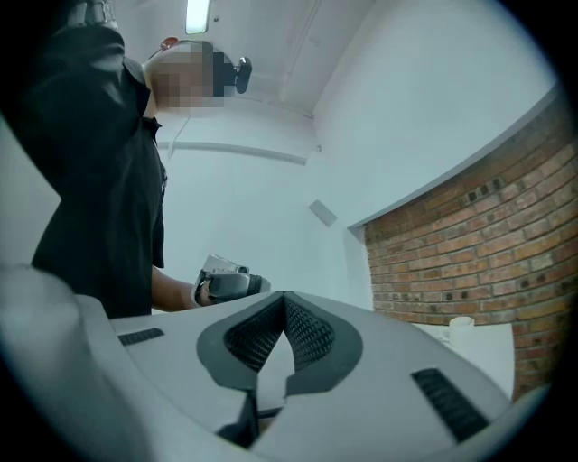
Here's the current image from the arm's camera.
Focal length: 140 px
Question: In terms of distance from the camera, by what margin does the spot at pixel x=298, y=103 exceed the spot at pixel x=302, y=179 in cm?
Answer: About 26.3 cm.

Question: In terms of distance from the camera, by what margin does the spot at pixel x=312, y=193 exceed the spot at pixel x=392, y=157 in cm?
Answer: About 48.4 cm.

Question: In terms of distance from the camera, by what margin does the spot at pixel x=319, y=125 exceed the spot at pixel x=351, y=141 in cm?
Answer: About 49.5 cm.

Question: The spot at pixel x=302, y=179 is how far from the spot at pixel x=319, y=125 in cm?
Answer: Close to 83.3 cm.

Question: How far from the camera would you say the spot at pixel x=360, y=221 is in cm?
Answer: Roughly 84.7 cm.

Question: Please compute the straight-line distance between the spot at pixel x=298, y=103 and the spot at pixel x=351, y=141. Report lengths in cm.
Answer: It comes to 123.4 cm.

